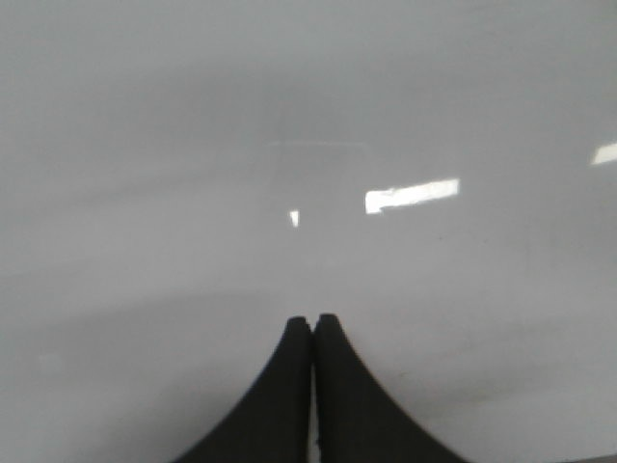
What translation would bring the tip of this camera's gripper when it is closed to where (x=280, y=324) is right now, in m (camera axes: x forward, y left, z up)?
(0.041, 0.012, -0.003)

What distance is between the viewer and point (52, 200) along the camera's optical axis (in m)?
0.156

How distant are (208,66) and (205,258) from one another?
0.202 feet

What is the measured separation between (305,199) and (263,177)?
0.050 feet

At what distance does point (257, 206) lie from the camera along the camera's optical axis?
153mm

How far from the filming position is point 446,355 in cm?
15.6

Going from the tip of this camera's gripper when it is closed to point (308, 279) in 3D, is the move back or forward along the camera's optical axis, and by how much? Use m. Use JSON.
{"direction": "forward", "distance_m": 0.038}

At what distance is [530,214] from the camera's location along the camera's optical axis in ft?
0.489

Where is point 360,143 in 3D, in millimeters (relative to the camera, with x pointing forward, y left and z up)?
(150, -15, 25)

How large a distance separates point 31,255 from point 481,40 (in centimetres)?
16.1

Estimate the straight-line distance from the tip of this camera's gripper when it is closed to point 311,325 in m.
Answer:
0.024

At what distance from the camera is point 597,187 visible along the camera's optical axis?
14.7 cm

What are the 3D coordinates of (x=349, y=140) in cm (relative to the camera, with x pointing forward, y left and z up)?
(15.0, -1.2, 2.6)

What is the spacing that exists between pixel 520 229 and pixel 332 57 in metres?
0.080

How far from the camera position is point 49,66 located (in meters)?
0.150

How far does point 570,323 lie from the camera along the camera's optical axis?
0.501 feet

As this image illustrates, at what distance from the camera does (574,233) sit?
0.489 ft

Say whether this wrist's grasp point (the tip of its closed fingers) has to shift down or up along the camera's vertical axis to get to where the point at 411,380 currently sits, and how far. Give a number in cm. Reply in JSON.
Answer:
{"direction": "down", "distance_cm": 2.1}

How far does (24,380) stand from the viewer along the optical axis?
16.5 cm

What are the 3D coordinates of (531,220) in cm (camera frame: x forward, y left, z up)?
(14.9, -6.9, 0.0)

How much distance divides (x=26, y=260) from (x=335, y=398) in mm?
130
